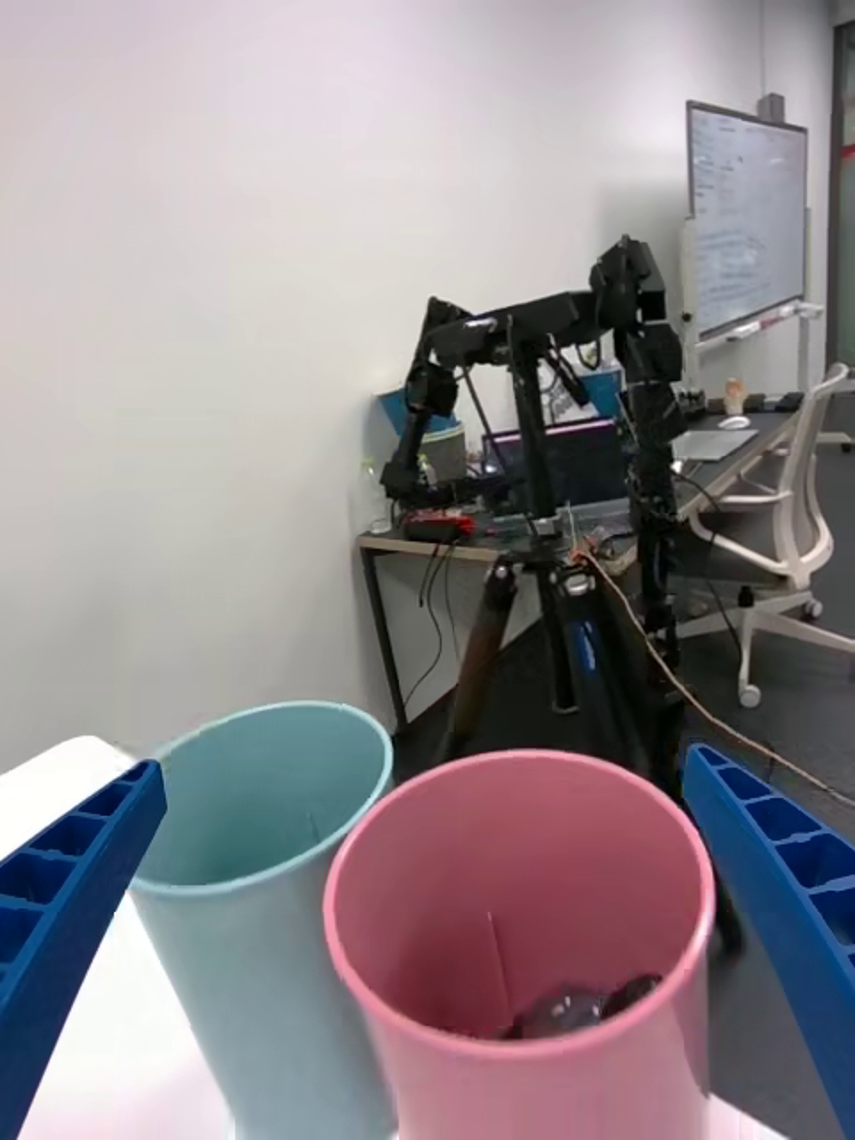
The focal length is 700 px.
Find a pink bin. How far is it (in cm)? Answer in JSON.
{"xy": [449, 909], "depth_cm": 39.0}
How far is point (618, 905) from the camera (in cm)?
36.4
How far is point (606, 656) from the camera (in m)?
0.836
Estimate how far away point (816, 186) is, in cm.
480.6
